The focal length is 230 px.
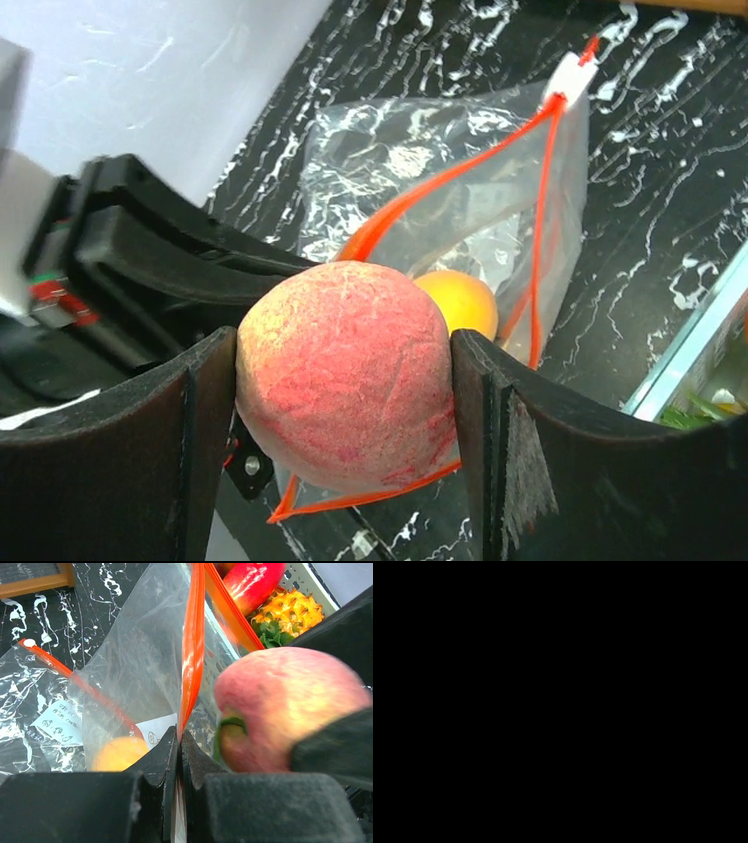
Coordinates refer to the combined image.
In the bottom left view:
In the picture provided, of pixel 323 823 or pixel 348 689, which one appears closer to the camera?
pixel 323 823

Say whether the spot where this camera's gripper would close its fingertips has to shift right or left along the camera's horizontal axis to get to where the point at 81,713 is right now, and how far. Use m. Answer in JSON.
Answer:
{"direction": "left", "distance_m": 0.150}

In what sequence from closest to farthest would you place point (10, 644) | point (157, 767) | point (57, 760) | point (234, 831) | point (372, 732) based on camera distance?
point (234, 831), point (372, 732), point (157, 767), point (57, 760), point (10, 644)

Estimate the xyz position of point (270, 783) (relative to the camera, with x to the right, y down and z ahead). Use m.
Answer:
(0.012, 0.011, 0.032)

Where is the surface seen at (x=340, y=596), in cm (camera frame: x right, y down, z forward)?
(43.2, -29.5, 61.6)

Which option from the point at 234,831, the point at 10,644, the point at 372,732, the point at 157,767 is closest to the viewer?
the point at 234,831

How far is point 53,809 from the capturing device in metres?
0.030

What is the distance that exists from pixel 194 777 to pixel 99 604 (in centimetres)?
42.3

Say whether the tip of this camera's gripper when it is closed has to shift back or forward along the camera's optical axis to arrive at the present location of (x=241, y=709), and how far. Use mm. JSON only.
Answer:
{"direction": "back", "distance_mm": 56}

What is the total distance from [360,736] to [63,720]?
13.64 inches

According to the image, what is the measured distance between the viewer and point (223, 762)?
108 mm

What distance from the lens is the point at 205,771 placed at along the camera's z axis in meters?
0.080

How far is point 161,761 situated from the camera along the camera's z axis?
90mm

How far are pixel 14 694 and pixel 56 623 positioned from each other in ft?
0.441

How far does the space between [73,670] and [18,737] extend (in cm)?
12.3

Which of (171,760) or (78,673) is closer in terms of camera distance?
(171,760)

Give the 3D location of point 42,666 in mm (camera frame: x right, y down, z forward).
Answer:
(-216, -59, 348)

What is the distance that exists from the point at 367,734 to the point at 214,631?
22.6 cm

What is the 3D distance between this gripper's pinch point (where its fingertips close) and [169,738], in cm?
2.7

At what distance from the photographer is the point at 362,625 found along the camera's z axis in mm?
111

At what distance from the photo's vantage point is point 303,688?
0.077 metres

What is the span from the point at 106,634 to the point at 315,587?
331mm

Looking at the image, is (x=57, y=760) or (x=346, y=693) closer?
(x=346, y=693)

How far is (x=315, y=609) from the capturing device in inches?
11.28

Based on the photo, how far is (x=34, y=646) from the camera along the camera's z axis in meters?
0.354

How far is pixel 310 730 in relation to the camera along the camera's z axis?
73 mm

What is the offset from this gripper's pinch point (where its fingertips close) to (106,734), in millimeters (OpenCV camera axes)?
(-109, 25, 184)
